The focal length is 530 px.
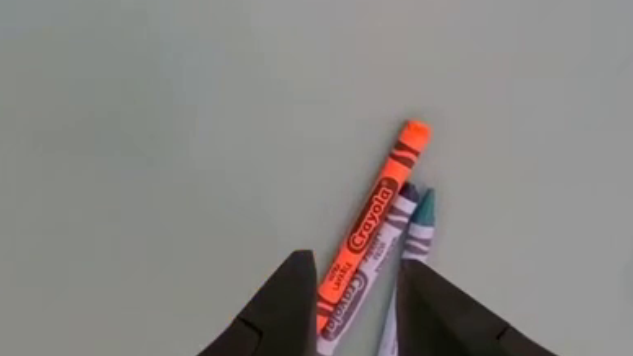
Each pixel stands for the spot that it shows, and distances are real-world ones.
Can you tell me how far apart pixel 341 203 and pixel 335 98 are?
0.038 meters

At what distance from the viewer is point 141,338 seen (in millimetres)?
190

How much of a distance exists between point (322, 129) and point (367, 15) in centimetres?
4.0

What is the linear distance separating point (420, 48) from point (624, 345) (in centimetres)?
17.4

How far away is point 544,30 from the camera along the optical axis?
18.9cm

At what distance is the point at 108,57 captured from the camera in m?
0.159

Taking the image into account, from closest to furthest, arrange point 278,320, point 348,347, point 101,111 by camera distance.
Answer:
point 278,320 → point 101,111 → point 348,347

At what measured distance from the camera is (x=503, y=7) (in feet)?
0.601

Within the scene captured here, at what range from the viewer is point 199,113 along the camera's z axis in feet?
0.561

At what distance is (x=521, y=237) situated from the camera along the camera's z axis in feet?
0.700

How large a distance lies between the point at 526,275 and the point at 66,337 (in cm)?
18.0

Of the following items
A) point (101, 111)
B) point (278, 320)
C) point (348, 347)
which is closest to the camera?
point (278, 320)

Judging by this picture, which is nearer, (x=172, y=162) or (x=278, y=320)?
(x=278, y=320)

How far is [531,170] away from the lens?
20.6 cm

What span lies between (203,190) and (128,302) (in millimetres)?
49

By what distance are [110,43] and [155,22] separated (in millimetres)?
15

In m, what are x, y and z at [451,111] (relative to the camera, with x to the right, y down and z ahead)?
(0.048, -0.023, 0.191)

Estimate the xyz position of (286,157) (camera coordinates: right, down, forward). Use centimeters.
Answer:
(-1.0, -0.7, 18.2)

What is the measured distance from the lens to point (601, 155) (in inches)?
8.31

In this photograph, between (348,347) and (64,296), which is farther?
(348,347)

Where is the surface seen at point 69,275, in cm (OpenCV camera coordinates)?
(-8.4, 3.3, 17.7)

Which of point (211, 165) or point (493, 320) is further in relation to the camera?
point (211, 165)

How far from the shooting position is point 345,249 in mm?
191
